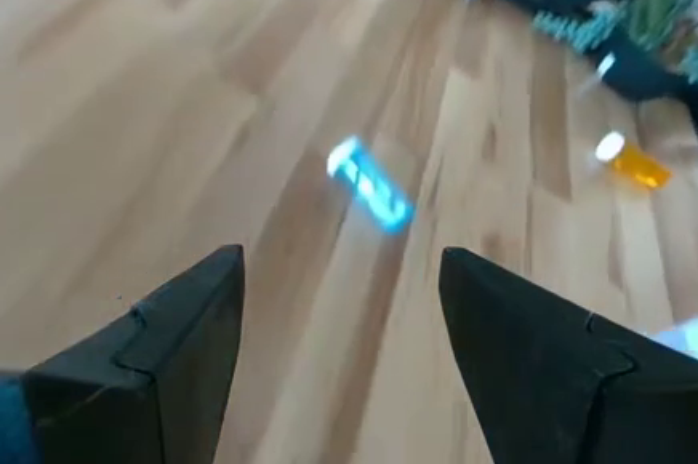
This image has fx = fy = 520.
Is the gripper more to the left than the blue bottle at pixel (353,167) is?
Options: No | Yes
Yes
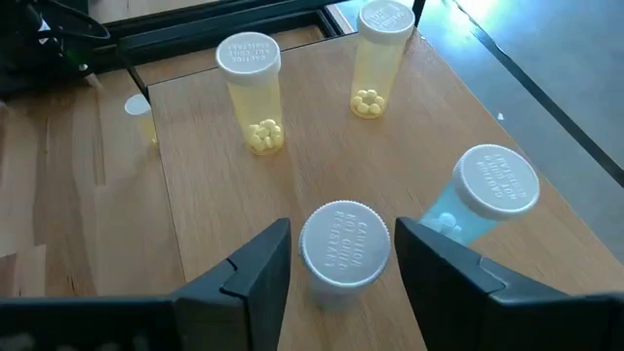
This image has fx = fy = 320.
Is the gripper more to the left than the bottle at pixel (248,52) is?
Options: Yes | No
No
